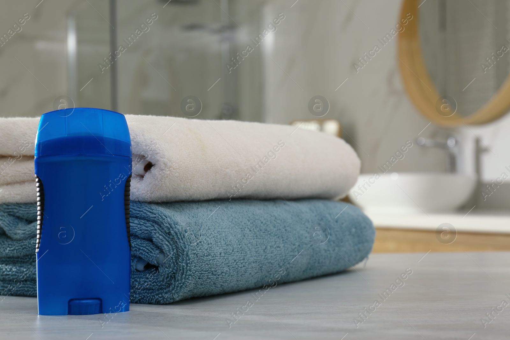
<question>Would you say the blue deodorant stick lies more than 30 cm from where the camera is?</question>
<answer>Yes</answer>
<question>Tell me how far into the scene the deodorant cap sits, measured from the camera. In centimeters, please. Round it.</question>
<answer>49 cm</answer>
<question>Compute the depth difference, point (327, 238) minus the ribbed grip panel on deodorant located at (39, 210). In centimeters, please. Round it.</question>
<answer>20 cm</answer>
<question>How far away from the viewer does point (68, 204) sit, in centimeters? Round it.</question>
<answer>49 cm</answer>
